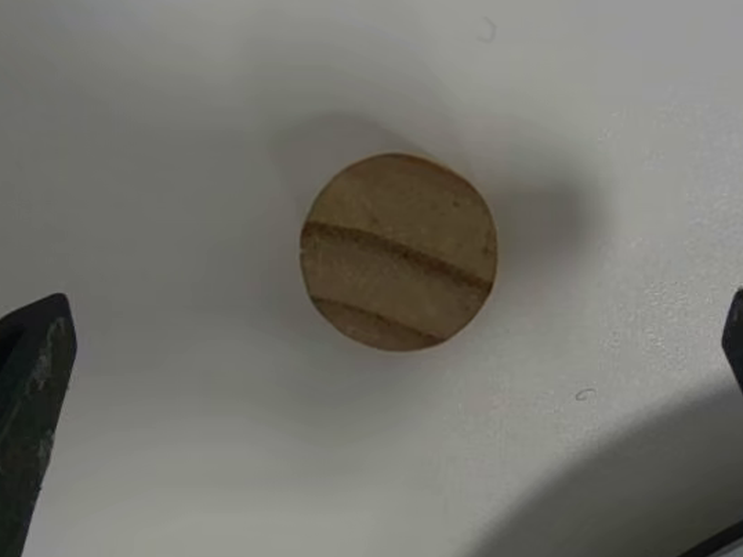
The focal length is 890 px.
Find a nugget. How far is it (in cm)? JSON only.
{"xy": [398, 252], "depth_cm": 15.1}
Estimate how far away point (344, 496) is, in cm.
17.9
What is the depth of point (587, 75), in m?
0.158
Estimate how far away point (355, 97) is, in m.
0.163
